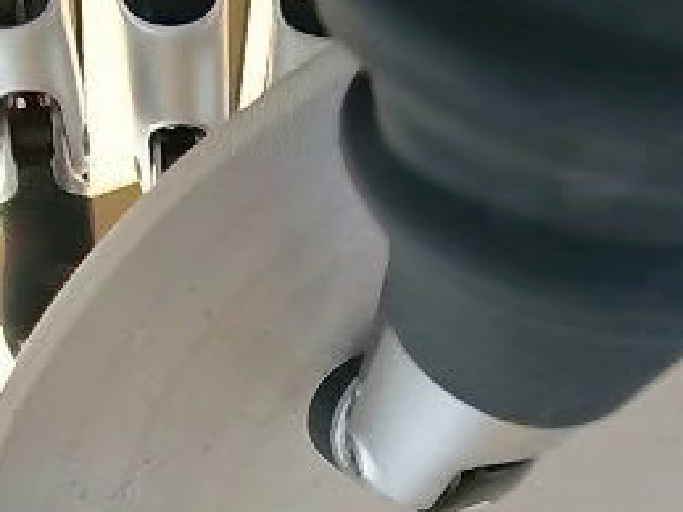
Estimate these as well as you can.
- Is point x=599, y=500 nearer to the camera than point x=494, y=241, or the other way round? Tell me briefly.
- I'd say point x=494, y=241.
- Find the depth of point x=433, y=180. Tell me briefly.
- Approximately 7.2 cm.
- which of point x=159, y=365 and point x=557, y=149 does the camera see from farther away
Tell me briefly.
- Point x=159, y=365 is further away.
- So how far away from us is point x=304, y=138 in this picture? Tell me briefly.
- 9.5 cm, roughly.
- Can you tell how far point x=130, y=428 is from the camera? Tell me briefly.
- It's roughly 11.1 cm from the lens.
- Say how far point x=159, y=365 is from point x=304, y=138. Tell me briefly.
- Roughly 3.7 cm in a straight line.
